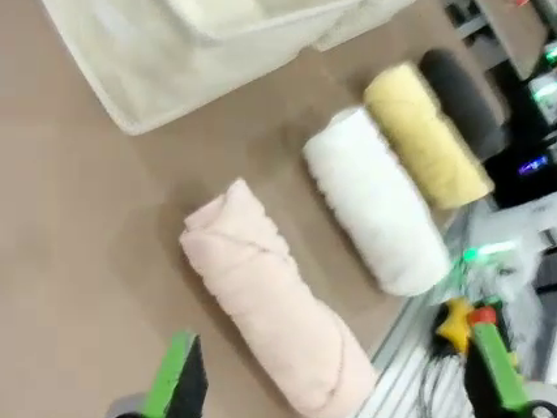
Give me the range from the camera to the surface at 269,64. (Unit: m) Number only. 0.474
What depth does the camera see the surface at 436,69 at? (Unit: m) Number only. 0.729
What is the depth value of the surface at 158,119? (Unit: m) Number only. 0.406
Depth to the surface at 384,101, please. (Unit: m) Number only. 0.600
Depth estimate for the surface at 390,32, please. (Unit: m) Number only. 0.768
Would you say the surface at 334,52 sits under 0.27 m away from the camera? nope
